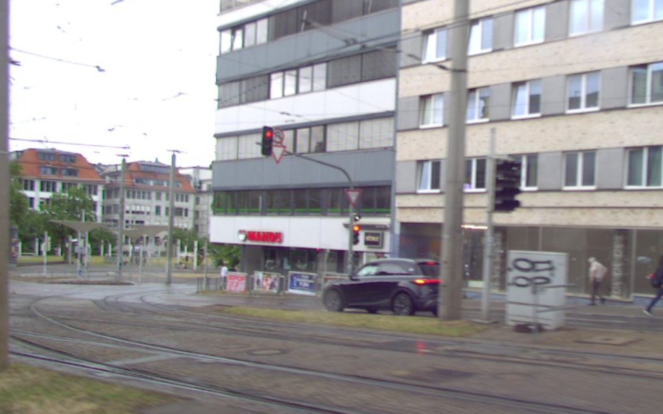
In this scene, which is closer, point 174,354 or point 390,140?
point 174,354

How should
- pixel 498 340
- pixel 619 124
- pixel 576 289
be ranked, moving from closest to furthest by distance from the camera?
pixel 498 340 → pixel 576 289 → pixel 619 124

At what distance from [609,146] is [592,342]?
13073mm

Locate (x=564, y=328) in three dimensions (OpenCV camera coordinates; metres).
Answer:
(4.65, 2.36, 12.99)

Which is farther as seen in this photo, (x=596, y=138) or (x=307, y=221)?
(x=307, y=221)

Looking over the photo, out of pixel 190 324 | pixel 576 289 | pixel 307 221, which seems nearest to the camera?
pixel 576 289

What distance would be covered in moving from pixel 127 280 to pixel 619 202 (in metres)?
56.3

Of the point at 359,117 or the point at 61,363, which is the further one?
the point at 359,117

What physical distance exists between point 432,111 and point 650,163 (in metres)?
10.0

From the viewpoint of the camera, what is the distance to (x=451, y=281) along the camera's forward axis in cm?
1475

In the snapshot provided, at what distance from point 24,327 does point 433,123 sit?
18.1 meters

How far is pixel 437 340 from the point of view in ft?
39.8

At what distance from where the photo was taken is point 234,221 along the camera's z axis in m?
40.0

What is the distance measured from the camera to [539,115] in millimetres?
24926

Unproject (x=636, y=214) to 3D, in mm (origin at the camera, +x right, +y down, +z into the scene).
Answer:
(10253, 213, 21706)

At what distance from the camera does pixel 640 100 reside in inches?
877

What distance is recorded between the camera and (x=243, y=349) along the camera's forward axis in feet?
37.6

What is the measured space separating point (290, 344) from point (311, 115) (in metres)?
24.1

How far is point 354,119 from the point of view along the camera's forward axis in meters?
32.8

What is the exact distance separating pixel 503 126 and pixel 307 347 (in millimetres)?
16987

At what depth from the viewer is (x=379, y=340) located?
40.6 ft

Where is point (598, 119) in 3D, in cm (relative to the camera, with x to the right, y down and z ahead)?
(934, -303, 2295)

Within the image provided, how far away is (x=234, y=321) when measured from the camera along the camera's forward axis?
17540mm
